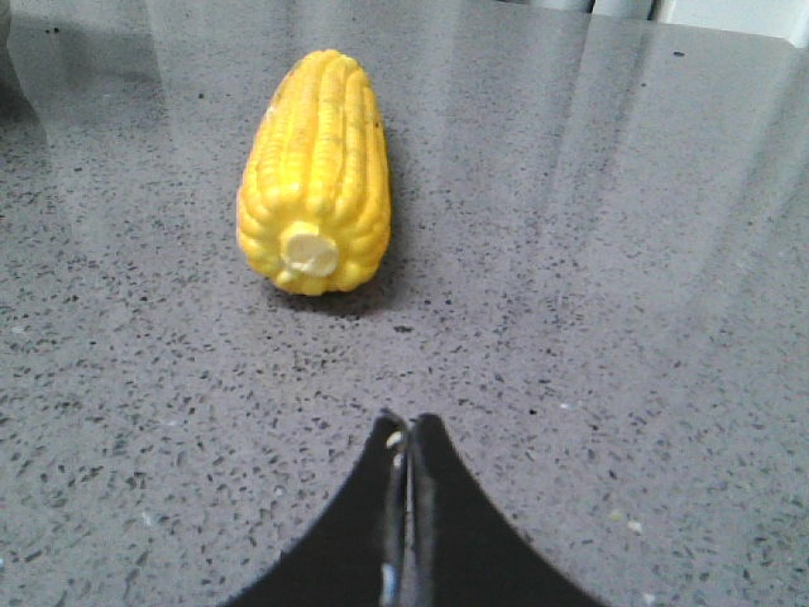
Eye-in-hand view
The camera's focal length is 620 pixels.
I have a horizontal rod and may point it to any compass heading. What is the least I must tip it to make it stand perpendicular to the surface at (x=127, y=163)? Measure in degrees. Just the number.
90
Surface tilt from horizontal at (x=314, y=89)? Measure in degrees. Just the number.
5
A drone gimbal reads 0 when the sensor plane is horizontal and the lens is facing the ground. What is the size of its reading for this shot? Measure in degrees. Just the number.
52
